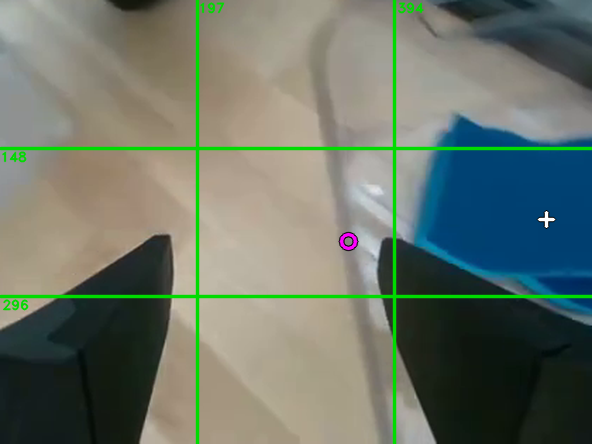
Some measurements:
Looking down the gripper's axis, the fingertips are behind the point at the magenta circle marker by 12.1 centimetres.
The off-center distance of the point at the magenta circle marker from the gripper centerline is 5.0 centimetres right.
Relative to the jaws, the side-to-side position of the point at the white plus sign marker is 13.4 centimetres right.
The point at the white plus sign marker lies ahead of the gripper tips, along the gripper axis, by 9.7 centimetres.
